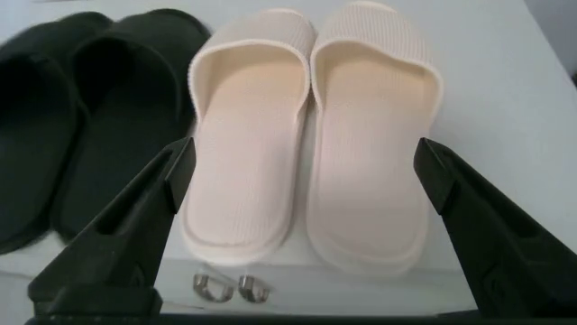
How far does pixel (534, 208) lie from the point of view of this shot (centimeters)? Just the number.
22.2
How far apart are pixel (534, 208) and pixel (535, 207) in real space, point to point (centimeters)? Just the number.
0.2
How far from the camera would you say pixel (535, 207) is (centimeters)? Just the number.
22.2
